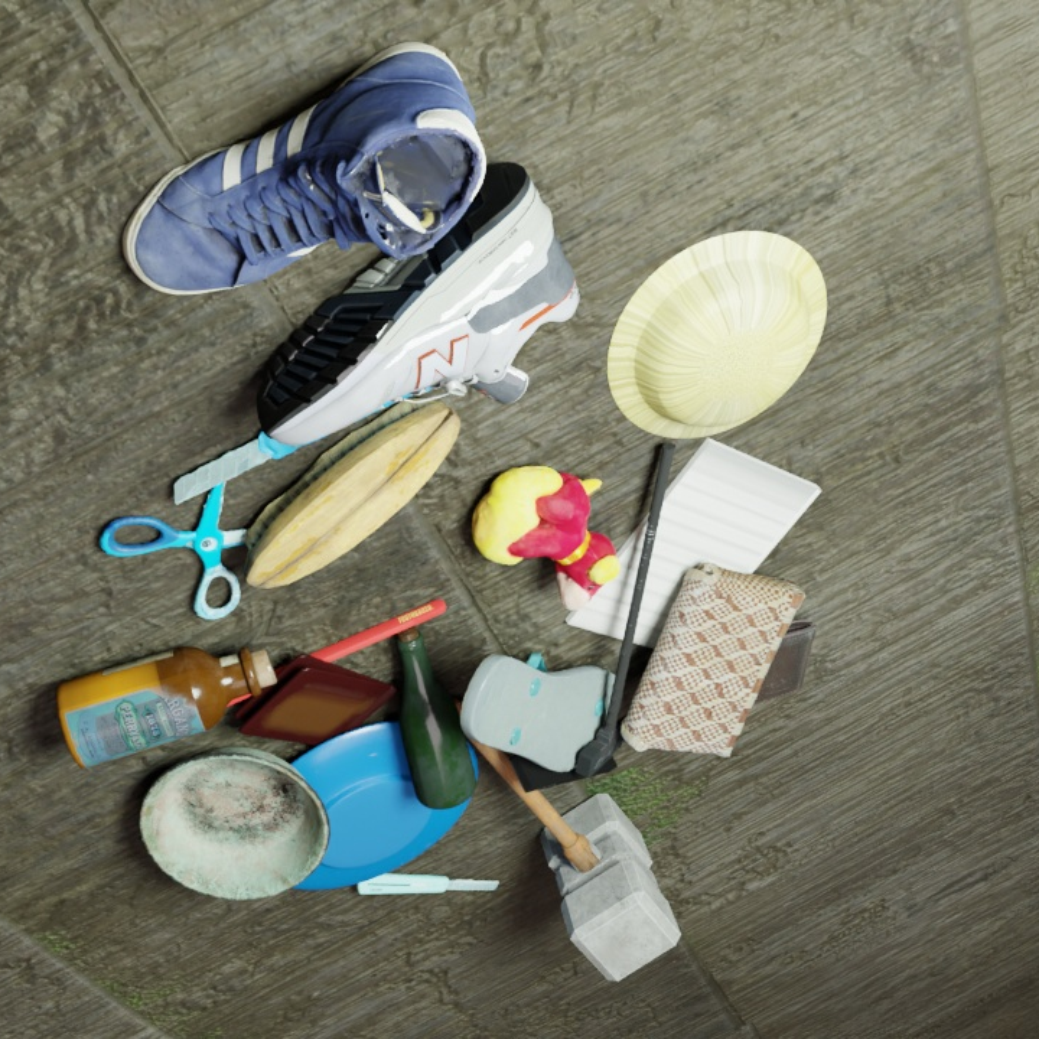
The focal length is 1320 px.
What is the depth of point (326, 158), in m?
0.729
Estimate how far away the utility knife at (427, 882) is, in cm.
134.2
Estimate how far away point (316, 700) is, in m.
1.096
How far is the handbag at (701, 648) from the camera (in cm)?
120.4
